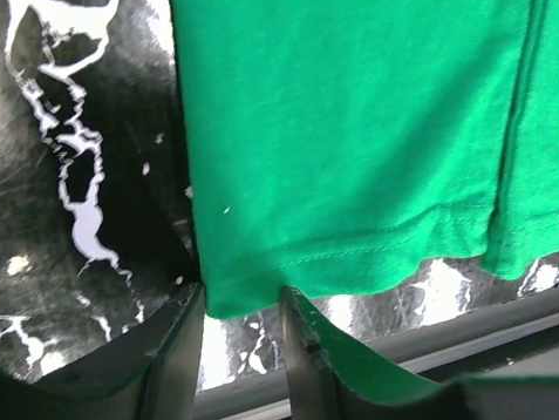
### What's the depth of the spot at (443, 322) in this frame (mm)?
211mm

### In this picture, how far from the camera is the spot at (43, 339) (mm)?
133mm

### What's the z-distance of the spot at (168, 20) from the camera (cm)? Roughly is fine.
11cm

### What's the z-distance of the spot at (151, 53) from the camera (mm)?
114mm

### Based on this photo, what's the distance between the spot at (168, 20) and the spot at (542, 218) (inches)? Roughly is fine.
6in

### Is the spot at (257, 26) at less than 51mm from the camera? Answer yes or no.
No

